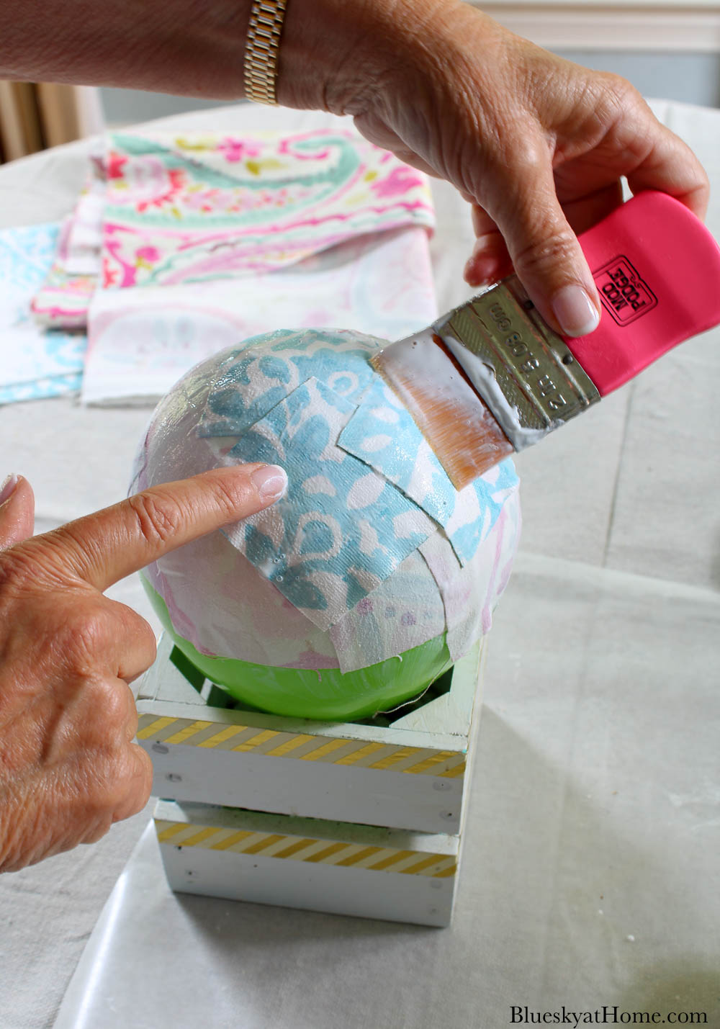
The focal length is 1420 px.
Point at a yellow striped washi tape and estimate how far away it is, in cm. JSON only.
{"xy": [302, 747], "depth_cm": 50.6}
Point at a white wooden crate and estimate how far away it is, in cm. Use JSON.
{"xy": [311, 755], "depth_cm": 50.7}
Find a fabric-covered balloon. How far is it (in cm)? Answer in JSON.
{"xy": [328, 536], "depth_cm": 45.0}
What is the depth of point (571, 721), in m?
0.633
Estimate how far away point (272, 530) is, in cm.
45.1
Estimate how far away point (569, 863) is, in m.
0.584
